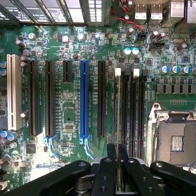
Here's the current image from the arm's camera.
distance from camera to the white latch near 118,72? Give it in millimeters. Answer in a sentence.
The white latch near 118,72 has a depth from the camera of 178 mm.
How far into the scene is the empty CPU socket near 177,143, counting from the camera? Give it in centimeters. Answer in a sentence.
The camera sees the empty CPU socket near 177,143 at a depth of 19.6 cm.
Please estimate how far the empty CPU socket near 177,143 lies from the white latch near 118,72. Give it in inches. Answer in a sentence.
From the empty CPU socket near 177,143 to the white latch near 118,72 it is 4.6 in.
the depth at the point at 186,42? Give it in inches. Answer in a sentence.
The point at 186,42 is at a depth of 7.6 in.
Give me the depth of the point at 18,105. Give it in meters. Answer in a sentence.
The range from the camera to the point at 18,105 is 0.189 m.
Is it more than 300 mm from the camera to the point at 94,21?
no
